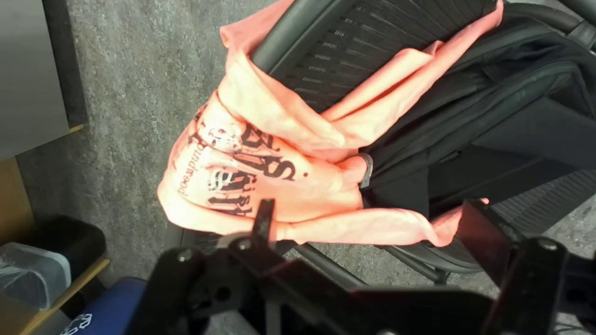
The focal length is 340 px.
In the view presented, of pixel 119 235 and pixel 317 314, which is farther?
pixel 119 235

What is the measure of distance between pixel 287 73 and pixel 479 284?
1.40 metres

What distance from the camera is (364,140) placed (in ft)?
0.91

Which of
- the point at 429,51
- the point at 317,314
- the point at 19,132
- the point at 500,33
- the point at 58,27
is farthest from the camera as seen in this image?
the point at 58,27

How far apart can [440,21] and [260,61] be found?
0.606ft

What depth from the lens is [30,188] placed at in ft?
6.55

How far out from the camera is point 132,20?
1309 millimetres

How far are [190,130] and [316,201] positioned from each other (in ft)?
0.47

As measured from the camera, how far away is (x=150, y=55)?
135.4cm

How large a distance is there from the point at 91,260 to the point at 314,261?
1.87 metres

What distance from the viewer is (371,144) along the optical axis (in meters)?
0.37

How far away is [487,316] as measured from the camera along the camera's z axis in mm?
77

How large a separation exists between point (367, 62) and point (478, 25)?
174 mm

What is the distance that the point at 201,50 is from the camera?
4.207 ft

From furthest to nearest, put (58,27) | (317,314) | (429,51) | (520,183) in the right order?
(58,27) → (520,183) → (429,51) → (317,314)

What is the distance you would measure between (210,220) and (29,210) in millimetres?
2432

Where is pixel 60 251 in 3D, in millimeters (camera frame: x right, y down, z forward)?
(-1274, 450, 1828)

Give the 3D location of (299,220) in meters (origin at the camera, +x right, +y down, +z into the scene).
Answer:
(0.001, 0.053, 0.344)

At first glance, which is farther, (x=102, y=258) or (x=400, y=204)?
(x=102, y=258)

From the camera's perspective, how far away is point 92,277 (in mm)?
2047

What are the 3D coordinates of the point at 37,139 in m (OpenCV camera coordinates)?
(-1.050, -0.113, 1.375)

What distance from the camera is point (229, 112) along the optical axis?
0.23 m

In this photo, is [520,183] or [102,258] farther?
[102,258]
